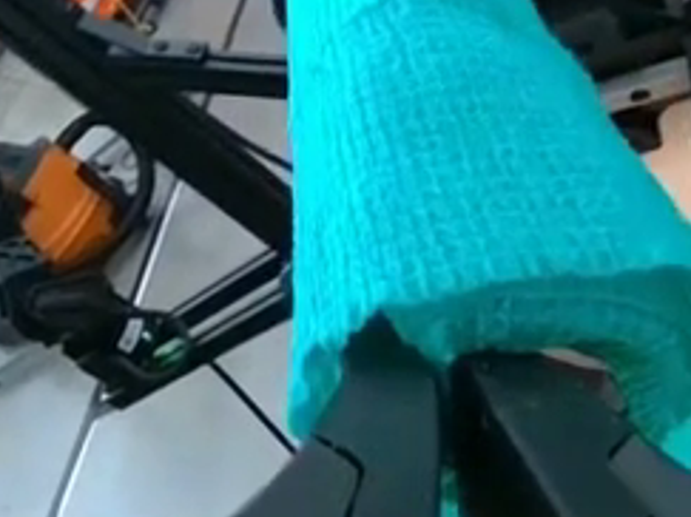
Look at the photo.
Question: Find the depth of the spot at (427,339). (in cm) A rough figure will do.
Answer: About 9 cm.

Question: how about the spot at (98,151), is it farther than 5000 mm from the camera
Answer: No.

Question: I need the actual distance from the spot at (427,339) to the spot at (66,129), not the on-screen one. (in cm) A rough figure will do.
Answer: About 361 cm.

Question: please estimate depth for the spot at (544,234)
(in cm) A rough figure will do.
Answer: About 10 cm.

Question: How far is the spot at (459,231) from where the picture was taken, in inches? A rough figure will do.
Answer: About 4 in.

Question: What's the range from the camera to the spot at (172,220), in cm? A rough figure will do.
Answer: About 322 cm.

